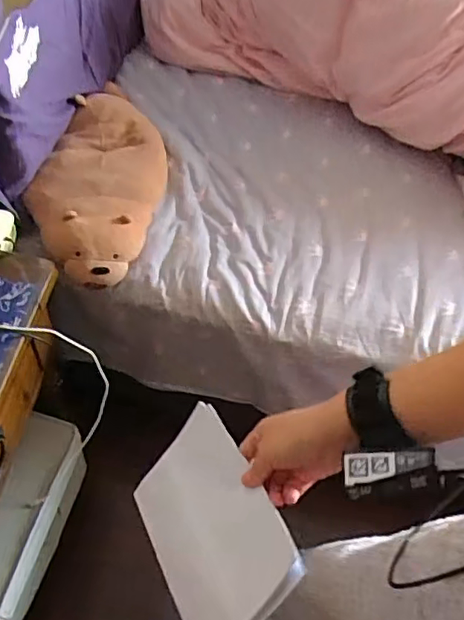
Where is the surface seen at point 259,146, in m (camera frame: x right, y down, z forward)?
(0.052, -0.320, 1.158)

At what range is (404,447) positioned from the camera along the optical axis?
18.33 inches

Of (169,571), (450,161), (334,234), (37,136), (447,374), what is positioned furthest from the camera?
(450,161)

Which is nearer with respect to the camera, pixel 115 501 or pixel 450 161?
pixel 450 161

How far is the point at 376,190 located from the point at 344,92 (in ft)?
0.723

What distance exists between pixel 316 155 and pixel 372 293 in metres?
0.315

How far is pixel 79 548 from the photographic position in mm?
1273

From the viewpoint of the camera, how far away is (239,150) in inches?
45.15

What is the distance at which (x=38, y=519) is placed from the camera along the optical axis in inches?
38.01

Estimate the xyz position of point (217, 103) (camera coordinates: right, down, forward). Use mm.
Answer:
(-32, -421, 1193)

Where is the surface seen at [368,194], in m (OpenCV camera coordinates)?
(0.255, -0.218, 1.132)

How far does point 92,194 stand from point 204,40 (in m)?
0.482

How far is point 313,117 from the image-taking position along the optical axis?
120.4 cm

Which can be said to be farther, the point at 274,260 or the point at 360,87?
the point at 360,87

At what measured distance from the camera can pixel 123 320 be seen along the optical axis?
1038 mm

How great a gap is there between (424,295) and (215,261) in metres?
0.360

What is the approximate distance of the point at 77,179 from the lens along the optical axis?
0.965m

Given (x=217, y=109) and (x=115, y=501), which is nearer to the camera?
(x=217, y=109)

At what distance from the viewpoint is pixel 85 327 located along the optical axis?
1074 mm

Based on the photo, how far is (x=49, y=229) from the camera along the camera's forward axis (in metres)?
0.911

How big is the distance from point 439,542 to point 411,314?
46.6 cm

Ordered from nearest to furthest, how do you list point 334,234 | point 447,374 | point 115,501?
point 447,374, point 334,234, point 115,501

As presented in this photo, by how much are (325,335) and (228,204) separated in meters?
0.297
